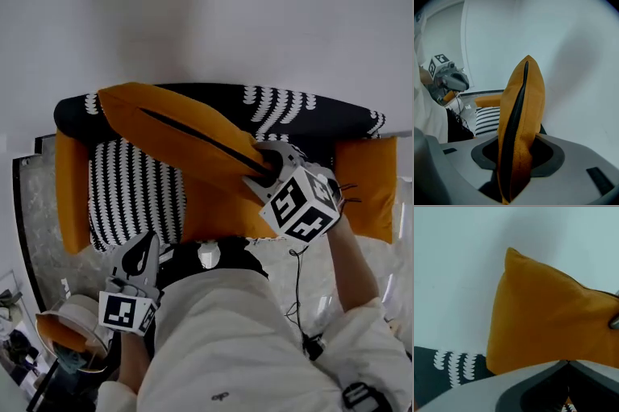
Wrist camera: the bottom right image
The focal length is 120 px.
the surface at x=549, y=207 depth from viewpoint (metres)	0.406
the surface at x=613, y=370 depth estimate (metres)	0.069
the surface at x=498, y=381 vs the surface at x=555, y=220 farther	surface at x=555, y=220
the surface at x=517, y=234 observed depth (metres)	0.444
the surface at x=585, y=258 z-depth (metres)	0.487
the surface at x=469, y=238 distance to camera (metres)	0.441
